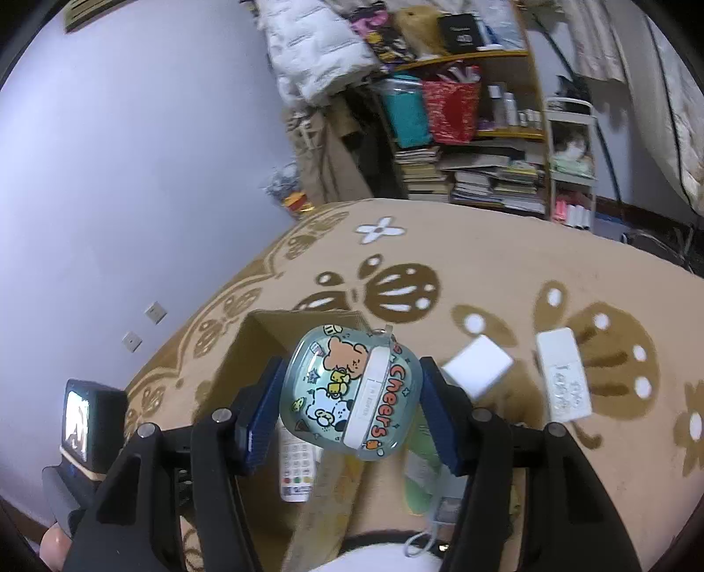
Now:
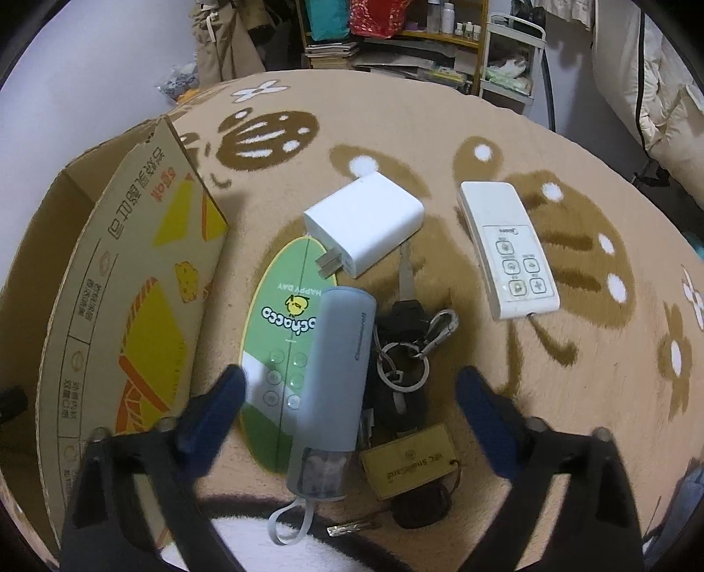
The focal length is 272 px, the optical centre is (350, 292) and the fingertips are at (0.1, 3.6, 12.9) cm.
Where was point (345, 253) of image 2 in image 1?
[469, 395]
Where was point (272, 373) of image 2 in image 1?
[423, 460]
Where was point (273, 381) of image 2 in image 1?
[423, 465]
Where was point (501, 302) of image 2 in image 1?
[552, 415]
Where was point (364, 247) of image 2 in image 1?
[479, 391]
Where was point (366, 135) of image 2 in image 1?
[473, 291]
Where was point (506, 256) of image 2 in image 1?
[559, 386]
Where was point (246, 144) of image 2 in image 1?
[386, 296]
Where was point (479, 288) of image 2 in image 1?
[542, 406]
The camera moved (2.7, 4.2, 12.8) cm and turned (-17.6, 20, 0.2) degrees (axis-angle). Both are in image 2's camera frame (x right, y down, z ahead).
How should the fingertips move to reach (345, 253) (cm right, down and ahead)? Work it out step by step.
Same point in image 1: (469, 395)
Lens distortion: too large to triangulate
Estimated depth ~ 15.0 cm
Right of the camera = (x - centre x) * depth / focal length = (345 - 350) * 15.0 / 272 = -0.3 cm
Down from the camera = (y - centre y) * depth / focal length = (253 - 292) * 15.0 / 272 = -2.2 cm
Offset = (right, down, depth) - fingertips = (-0.3, -2.2, 15.0) - (0.1, 3.6, 12.9) = (-0.4, -5.8, 2.1) cm
Between the fingers? no
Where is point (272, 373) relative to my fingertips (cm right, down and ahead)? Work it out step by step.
Same point in image 1: (423, 460)
Lens distortion: too large to triangulate
Estimated depth ~ 13.7 cm
Right of the camera ~ -4.2 cm
Down from the camera ~ 4.3 cm
Offset = (right, down, depth) - fingertips = (-4.2, 4.3, 13.7) - (0.1, 3.6, 12.9) = (-4.3, 0.7, 0.8) cm
Between the fingers? maybe
